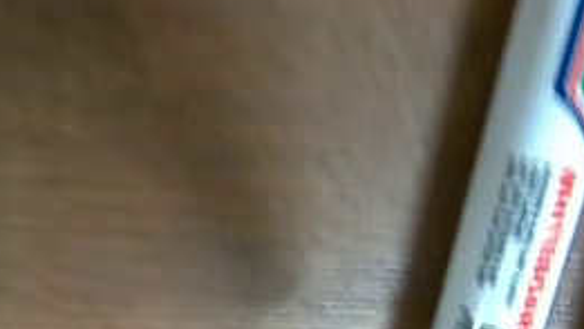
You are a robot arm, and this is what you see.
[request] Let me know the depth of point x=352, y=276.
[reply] Approximately 11.6 centimetres
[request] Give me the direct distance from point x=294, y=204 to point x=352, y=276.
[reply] Approximately 1.6 centimetres
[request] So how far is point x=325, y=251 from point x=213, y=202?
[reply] Approximately 1.9 centimetres
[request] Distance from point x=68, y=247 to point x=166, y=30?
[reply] Approximately 3.6 centimetres
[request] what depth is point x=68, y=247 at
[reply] Approximately 10.9 centimetres
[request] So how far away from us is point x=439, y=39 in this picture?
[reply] Approximately 10.9 centimetres
